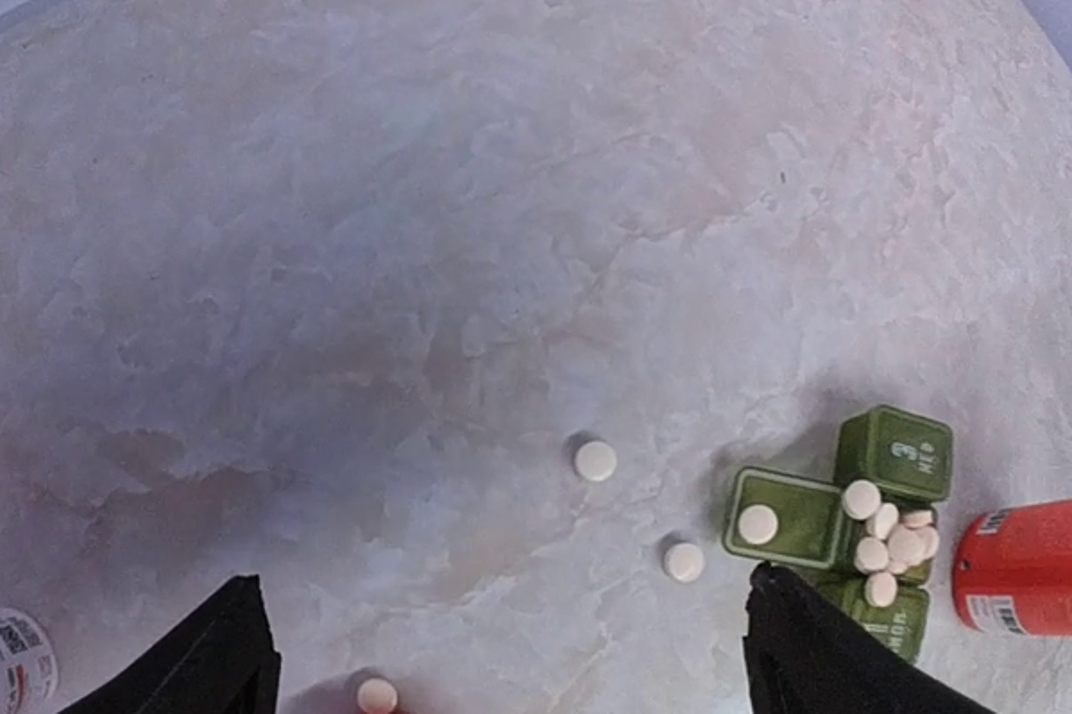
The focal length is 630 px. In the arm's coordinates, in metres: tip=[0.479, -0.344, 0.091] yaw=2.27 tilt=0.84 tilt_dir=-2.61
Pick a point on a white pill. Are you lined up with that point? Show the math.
White pill: at (863, 494)
Where the gripper would land if it went straight down: (457, 576)
Gap right in the picture ≈ 0.124 m
Gap up in the picture ≈ 0.014 m
Picture right, in the arm's axes = (cos(yaw), sin(yaw)) = (cos(2.27), sin(2.27)) = (-0.644, 0.765)
Picture up, in the arm's axes = (-sin(yaw), cos(yaw)) = (-0.765, -0.644)
Move = gap right × picture right + gap up × picture up = 0.124 × (-0.644, 0.765) + 0.014 × (-0.765, -0.644) = (-0.091, 0.086) m
New position = tip + move = (0.479, -0.344) + (-0.091, 0.086) = (0.388, -0.258) m
Length of the move = √((-0.091)² + 0.086²) = 0.125 m
Lined up (within 0.02 m)? 0.125 ≥ 0.02, so no
